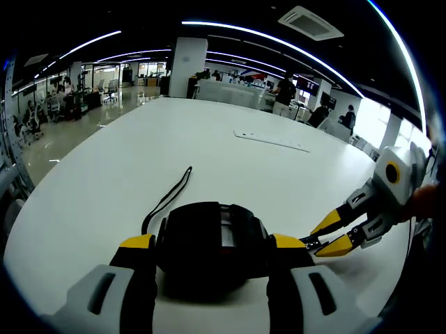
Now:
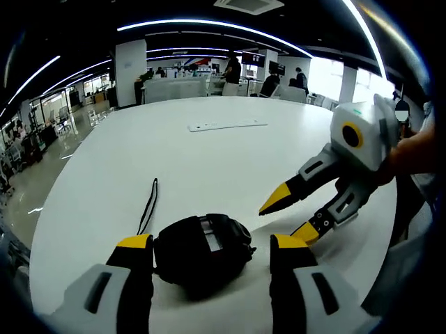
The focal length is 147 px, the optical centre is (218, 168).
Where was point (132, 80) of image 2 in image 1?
[188, 75]
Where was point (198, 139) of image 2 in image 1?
[240, 145]
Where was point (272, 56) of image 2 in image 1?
[325, 87]
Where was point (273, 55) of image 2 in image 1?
[327, 86]
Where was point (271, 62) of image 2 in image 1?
[324, 93]
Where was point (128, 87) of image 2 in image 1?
[182, 80]
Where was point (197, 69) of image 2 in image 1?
[252, 83]
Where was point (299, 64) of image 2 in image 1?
[350, 102]
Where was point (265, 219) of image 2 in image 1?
hidden
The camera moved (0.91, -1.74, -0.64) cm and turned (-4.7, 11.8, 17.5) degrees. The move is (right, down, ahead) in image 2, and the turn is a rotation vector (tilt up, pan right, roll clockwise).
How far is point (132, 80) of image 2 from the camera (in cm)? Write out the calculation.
In image 1: (188, 75)
Lens distortion: too large to triangulate
Depth ≈ 366.7 cm
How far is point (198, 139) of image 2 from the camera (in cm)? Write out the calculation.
In image 1: (240, 145)
Lens distortion: small
With the camera's turn undone = (240, 145) rotated by (4.7, -11.8, -17.5) degrees = (200, 132)
Parallax in y = 132 − 139 = -7 px, too small to triangulate
Depth ≈ 39.6 cm
